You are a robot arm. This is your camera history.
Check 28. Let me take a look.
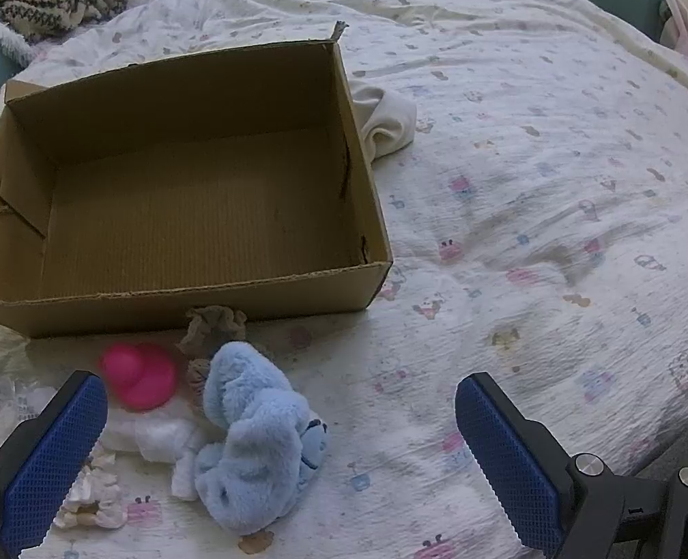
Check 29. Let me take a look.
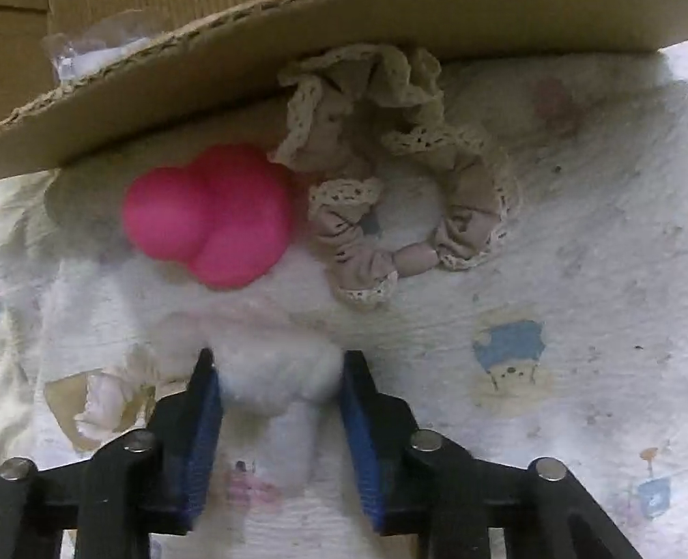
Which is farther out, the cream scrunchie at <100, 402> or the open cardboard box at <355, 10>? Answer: The cream scrunchie.
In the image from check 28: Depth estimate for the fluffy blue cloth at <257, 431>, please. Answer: About 6.7 in.
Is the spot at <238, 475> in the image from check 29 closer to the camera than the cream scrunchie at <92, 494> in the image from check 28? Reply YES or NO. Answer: YES.
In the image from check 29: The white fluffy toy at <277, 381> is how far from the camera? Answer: About 4.4 in.
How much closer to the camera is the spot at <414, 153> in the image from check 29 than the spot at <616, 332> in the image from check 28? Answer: 5.5 in.
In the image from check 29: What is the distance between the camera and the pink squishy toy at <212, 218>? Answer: About 4.3 in.
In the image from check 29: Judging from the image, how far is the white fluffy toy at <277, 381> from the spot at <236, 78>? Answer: About 3.1 in.
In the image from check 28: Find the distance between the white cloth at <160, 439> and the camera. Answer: About 8.3 in.
